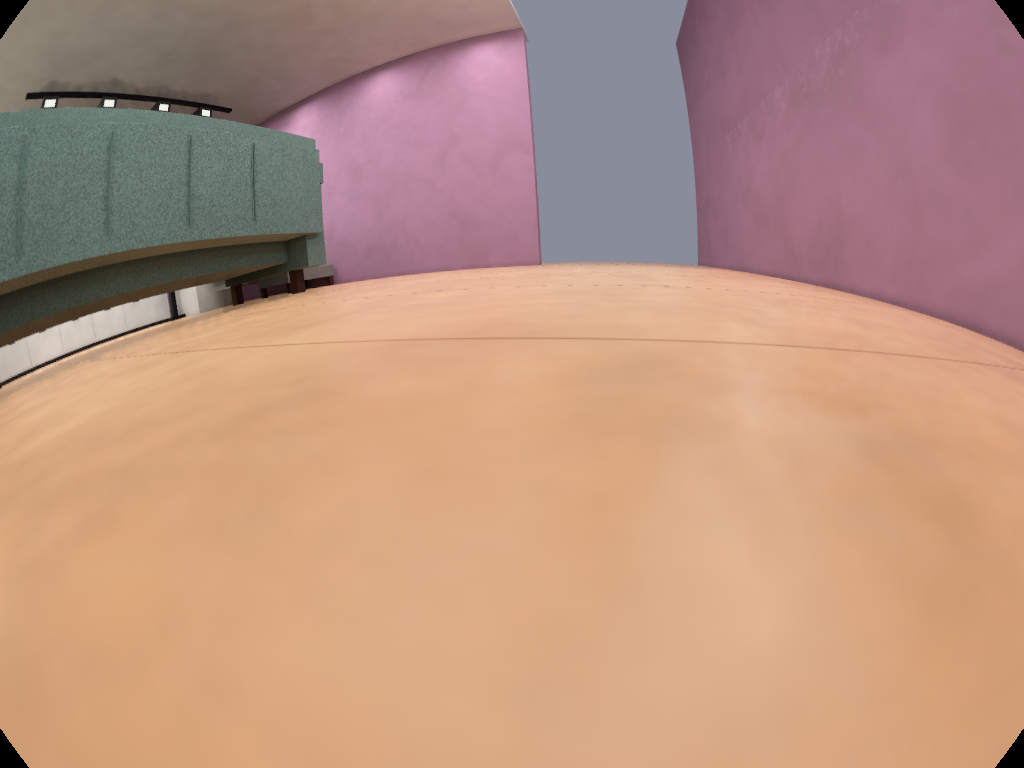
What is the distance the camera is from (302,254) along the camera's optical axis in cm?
271.8

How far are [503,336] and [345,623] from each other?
0.966 ft

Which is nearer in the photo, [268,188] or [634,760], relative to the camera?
[634,760]

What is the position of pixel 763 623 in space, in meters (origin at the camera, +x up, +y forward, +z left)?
(-0.052, 0.056, -0.054)

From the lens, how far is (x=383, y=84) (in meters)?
3.103

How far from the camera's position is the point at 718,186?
2.486m

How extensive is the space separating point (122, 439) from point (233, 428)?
112 millimetres

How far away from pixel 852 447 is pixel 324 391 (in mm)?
292

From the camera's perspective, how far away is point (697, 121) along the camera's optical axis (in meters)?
2.683

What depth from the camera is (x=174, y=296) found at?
11.305 feet

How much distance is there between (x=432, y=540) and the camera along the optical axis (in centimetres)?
9.5

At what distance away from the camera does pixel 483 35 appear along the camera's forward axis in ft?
8.833

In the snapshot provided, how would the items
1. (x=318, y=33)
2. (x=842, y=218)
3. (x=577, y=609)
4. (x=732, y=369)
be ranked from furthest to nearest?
(x=318, y=33), (x=842, y=218), (x=732, y=369), (x=577, y=609)

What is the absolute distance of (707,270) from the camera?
205.4cm

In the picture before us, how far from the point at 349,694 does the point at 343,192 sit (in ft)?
15.488

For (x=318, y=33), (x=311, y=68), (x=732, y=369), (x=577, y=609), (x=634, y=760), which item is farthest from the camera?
(x=311, y=68)

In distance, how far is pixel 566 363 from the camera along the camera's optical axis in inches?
9.74

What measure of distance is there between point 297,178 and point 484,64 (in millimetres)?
2234

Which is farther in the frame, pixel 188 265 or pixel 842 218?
pixel 188 265

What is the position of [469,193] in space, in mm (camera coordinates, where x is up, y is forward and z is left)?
(1905, 3372, 425)

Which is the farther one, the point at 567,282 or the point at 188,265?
the point at 188,265

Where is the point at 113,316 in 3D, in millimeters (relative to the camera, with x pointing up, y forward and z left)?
(875, 2756, 5166)

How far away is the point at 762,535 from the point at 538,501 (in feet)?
0.224
